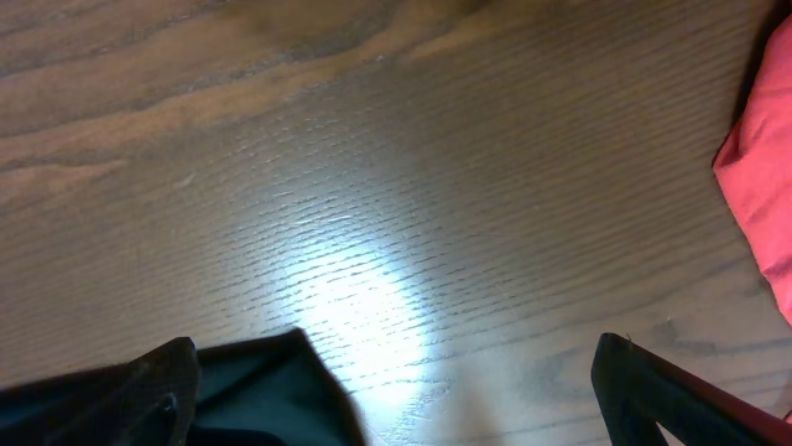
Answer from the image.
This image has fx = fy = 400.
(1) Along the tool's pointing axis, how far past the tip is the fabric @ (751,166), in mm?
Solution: 118
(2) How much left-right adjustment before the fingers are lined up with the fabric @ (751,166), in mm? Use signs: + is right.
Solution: +176
